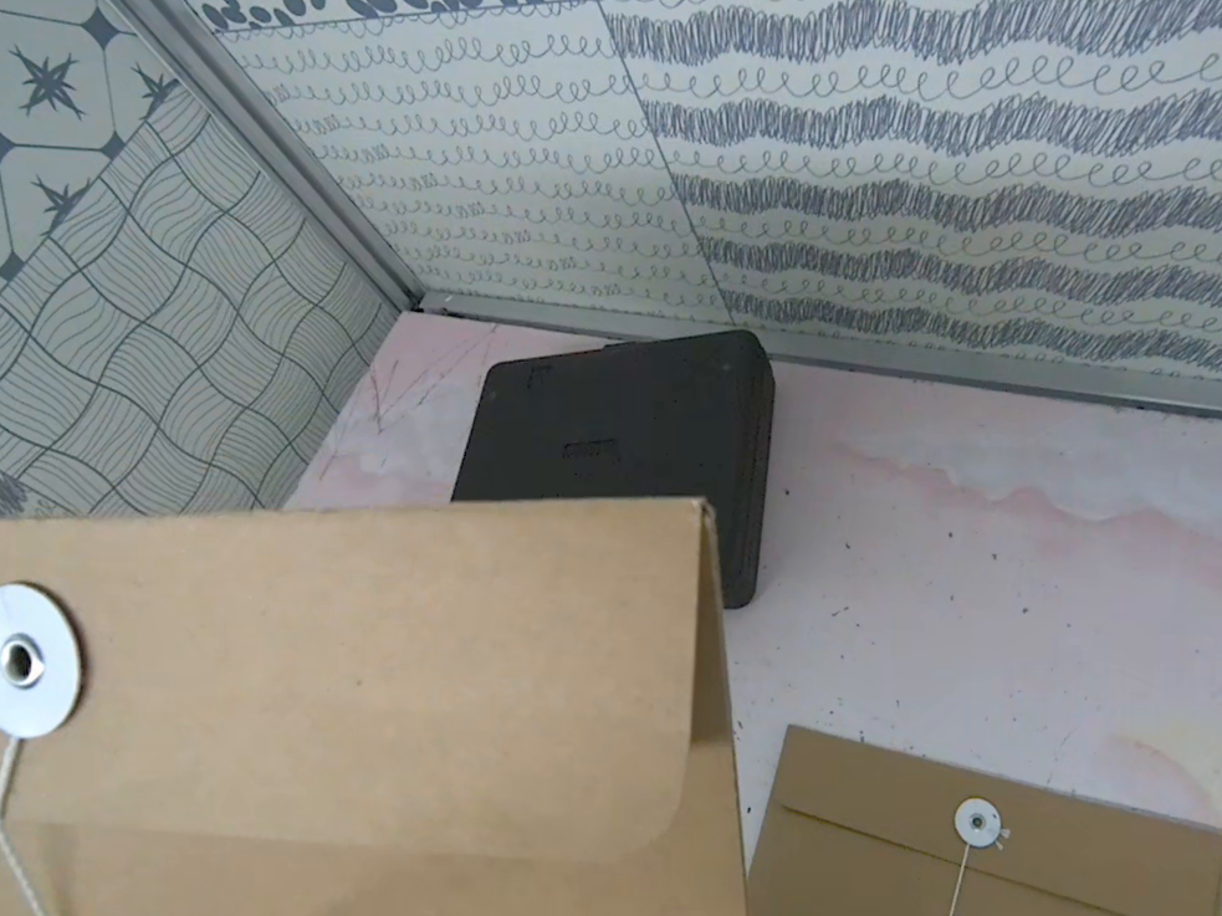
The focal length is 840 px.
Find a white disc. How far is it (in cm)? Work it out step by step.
Position in the image: (24, 665)
Edges: (22, 584), (22, 737)
Span in pixels = 737 - 584 = 153 px
Actual span ≈ 2.4 cm
Distance from the camera = focal length × actual span / span in pixels = 840 × 2.4 / 153 = 13.2 cm
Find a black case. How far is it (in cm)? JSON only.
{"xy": [637, 416], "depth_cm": 60.1}
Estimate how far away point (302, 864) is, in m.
0.146
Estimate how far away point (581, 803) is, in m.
0.125
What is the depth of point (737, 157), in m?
0.557
